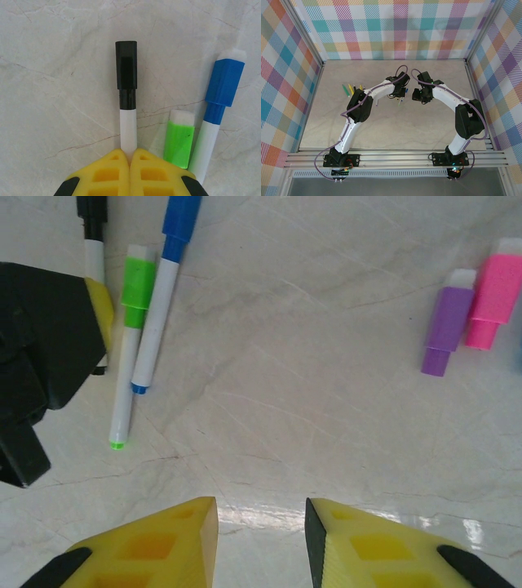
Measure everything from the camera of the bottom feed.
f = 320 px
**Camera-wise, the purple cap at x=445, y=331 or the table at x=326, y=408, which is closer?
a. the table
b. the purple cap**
b. the purple cap

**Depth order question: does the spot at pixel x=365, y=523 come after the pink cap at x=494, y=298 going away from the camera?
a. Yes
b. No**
b. No

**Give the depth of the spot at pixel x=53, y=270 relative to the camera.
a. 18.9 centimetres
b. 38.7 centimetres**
a. 18.9 centimetres

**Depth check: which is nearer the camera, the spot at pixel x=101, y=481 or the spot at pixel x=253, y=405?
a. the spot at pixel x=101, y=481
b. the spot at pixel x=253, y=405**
b. the spot at pixel x=253, y=405

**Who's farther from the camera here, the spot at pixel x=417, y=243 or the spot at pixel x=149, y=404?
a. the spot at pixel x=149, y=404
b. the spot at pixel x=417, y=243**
a. the spot at pixel x=149, y=404

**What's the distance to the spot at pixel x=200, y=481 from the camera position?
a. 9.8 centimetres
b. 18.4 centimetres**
b. 18.4 centimetres

